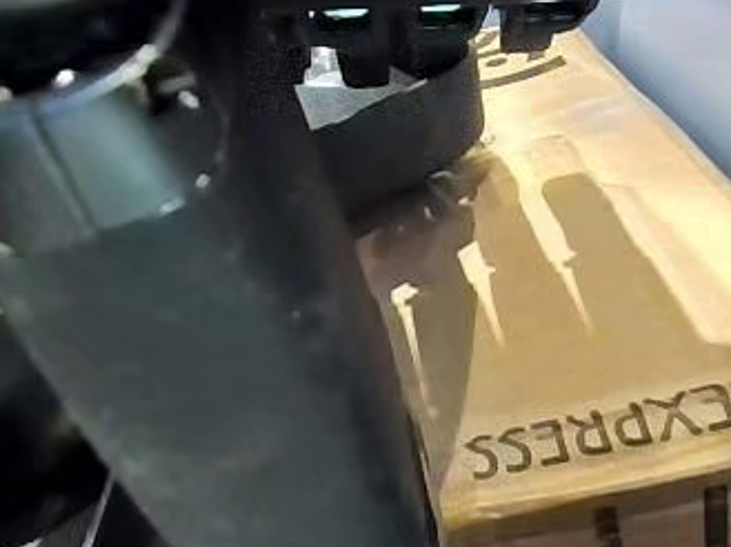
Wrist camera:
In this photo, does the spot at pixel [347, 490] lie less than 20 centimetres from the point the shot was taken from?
yep
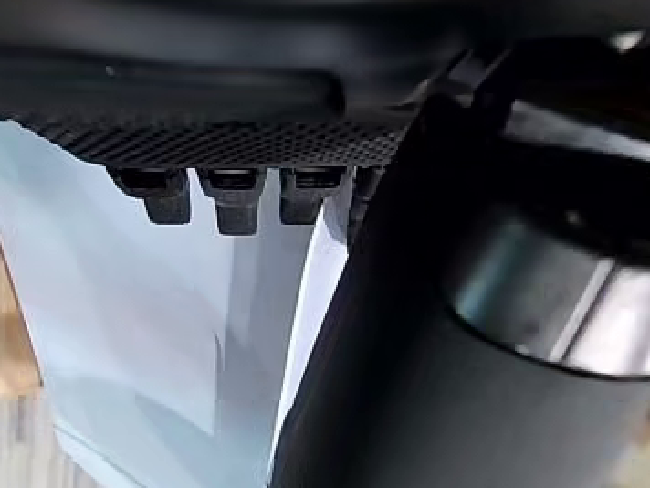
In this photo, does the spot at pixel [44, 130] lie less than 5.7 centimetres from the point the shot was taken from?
nope
